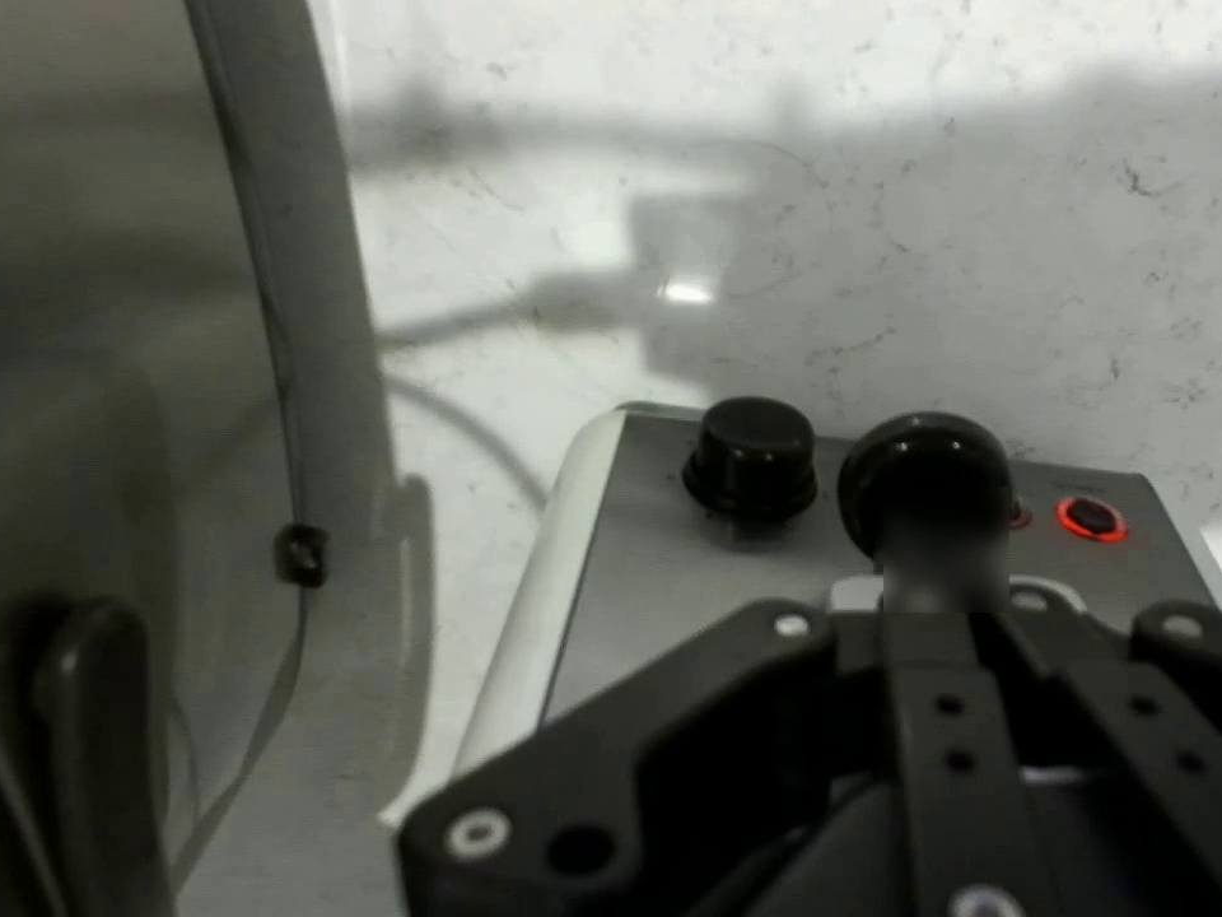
- Which direction word would mislead someone about where the black dial seen at x=754, y=460 is relative to the red-lit button seen at x=1092, y=518, right or left?
Options: right | left
- right
- To slide the black dial seen at x=754, y=460 toward the red-lit button seen at x=1092, y=518, which way should I push it, left or right, from the camera's view?
Options: left | right
- right
